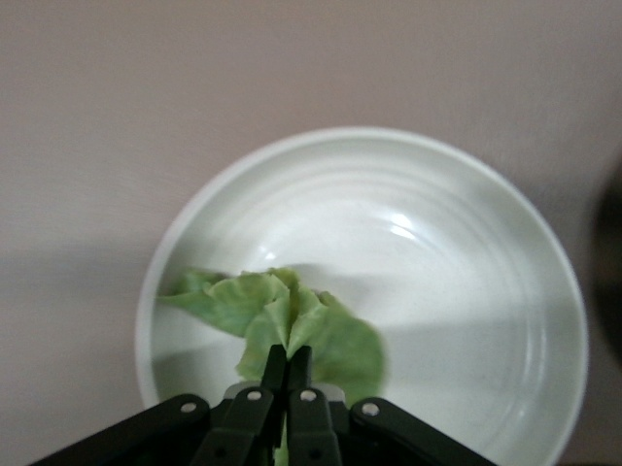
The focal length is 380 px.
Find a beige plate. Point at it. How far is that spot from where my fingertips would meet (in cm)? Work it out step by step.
Where the fingertips would meet: at (290, 379), depth ≈ 16.4 cm
Beige plate: at (390, 145), depth ≈ 17.0 cm
Ahead = object depth - fingertip depth = 17.0 - 16.4 = 0.6 cm
Right of the fingertips ≈ 4.5 cm
Down from the fingertips ≈ -10.4 cm
Distance = √(ahead² + right² + down²) = √(0.6² + 4.5² + (-10.4)²) = 11.3 cm
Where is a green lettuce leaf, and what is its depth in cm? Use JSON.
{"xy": [322, 330], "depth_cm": 16.5}
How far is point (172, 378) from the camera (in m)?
0.182
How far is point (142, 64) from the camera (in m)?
0.196
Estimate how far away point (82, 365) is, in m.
0.209
